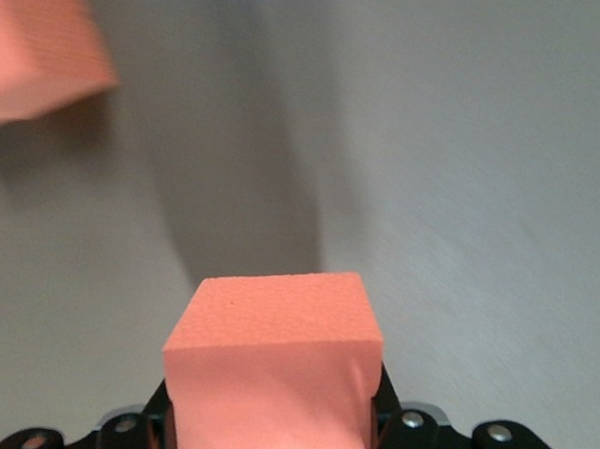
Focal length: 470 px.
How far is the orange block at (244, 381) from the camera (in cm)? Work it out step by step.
Real span ≈ 5.7 cm
Opposite edges: (166, 381), (378, 381)
Span in pixels = 378 - 166 = 212 px
Distance from the camera = focal length · real span / span in pixels = 470 · 5.7 / 212 = 12.6 cm
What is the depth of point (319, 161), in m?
0.223
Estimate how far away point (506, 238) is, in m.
0.224
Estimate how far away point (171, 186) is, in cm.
23.1
